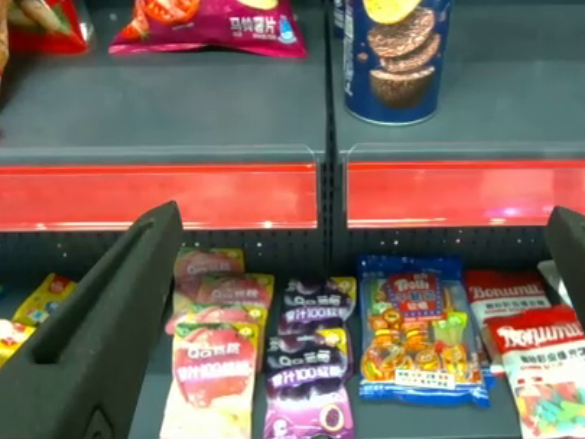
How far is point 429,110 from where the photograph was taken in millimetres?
302

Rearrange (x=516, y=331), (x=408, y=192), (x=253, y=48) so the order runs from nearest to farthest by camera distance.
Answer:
1. (x=408, y=192)
2. (x=253, y=48)
3. (x=516, y=331)

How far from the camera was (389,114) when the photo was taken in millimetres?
301

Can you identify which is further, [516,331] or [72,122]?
[516,331]

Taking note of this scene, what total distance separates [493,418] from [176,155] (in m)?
0.50

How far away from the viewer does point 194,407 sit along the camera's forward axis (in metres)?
0.58

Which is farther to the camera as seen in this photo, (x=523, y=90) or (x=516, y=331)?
(x=516, y=331)

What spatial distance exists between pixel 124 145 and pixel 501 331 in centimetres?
53.1

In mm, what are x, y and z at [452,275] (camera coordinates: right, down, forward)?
(246, 85, 686)

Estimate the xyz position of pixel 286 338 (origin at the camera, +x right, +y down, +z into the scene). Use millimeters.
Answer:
(-5, 169, 653)

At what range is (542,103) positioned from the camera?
0.31 metres

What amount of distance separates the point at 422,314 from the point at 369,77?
42.9 centimetres

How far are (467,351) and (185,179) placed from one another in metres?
0.47

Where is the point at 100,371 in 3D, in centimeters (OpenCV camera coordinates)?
(-3.2, 2.6, 8.0)

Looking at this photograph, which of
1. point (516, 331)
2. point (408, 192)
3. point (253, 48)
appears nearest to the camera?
point (408, 192)

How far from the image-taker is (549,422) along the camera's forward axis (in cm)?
53.2

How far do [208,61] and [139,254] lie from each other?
34.3 centimetres

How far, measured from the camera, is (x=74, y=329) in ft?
0.28

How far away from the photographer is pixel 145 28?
0.41m

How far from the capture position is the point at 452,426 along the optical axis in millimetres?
545

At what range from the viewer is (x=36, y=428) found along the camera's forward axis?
67mm

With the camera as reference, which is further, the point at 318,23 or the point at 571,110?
the point at 318,23

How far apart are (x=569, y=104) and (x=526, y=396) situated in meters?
0.40
